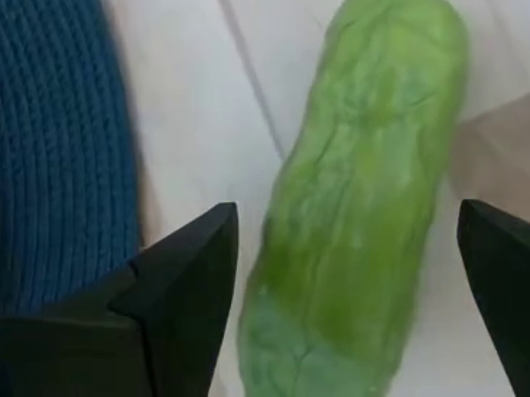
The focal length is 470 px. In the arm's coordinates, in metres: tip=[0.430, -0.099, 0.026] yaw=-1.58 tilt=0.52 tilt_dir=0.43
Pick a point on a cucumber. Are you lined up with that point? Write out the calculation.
Cucumber: at (351, 210)
Spot straight below the gripper: (348, 223)
Offset right in the picture ≈ 0.002 m
Offset up in the picture ≈ 0.004 m
Picture right, in the arm's axes = (cos(yaw), sin(yaw)) = (cos(-1.58), sin(-1.58)) = (-0.009, -1.000)
Picture up, in the arm's axes = (-sin(yaw), cos(yaw)) = (1.000, -0.009)
Move = offset right × picture right + offset up × picture up = 0.002 × (-0.009, -1.000) + 0.004 × (1.000, -0.009) = (0.004, -0.002) m
Goal = tip + move = (0.430, -0.099) + (0.004, -0.002) = (0.434, -0.101) m
Length of the move = √(0.004² + (-0.002)²) = 0.004 m
Lined up (within 0.02 m)? 0.004 < 0.02, so yes
